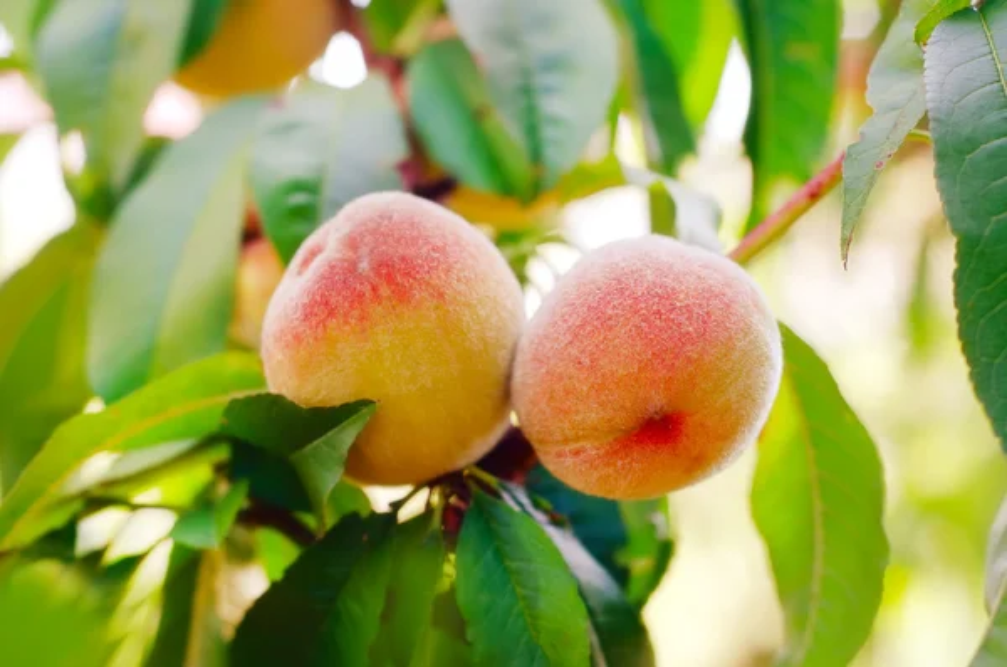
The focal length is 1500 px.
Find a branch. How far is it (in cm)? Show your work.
Location: (789, 212)
Edge pixels: (735, 261), (845, 155)
Apparent span = √((845 − 735)² + (261 − 155)²) = 153 px
True span ≈ 3.9 cm
Depth = focal length × true span ÷ apparent span = 1500 × 3.9 ÷ 153 = 38.2 cm
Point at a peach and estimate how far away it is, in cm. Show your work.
Location: (400, 335)
Edge pixels: (353, 204), (447, 469)
Apparent span = √((447 − 353)² + (469 − 204)²) = 281 px
True span ≈ 6.7 cm
Depth = focal length × true span ÷ apparent span = 1500 × 6.7 ÷ 281 = 35.8 cm
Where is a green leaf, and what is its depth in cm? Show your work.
Location: (172, 259)
Edge pixels: (114, 397), (242, 98)
Apparent span = √((242 − 114)² + (397 − 98)²) = 325 px
True span ≈ 9.7 cm
Depth = focal length × true span ÷ apparent span = 1500 × 9.7 ÷ 325 = 44.8 cm
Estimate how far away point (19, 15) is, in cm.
52.2
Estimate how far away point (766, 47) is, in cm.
51.7
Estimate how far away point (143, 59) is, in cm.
47.8
